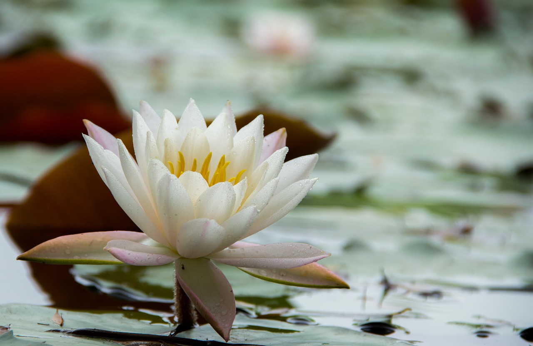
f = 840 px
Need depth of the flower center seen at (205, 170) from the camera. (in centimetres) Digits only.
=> 31.8
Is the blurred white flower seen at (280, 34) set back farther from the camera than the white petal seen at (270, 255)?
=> yes
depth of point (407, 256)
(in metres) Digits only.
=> 0.444
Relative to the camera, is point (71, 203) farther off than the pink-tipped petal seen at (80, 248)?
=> yes
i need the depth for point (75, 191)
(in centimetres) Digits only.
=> 40.9
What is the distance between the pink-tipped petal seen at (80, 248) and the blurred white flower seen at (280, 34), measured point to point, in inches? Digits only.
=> 34.3
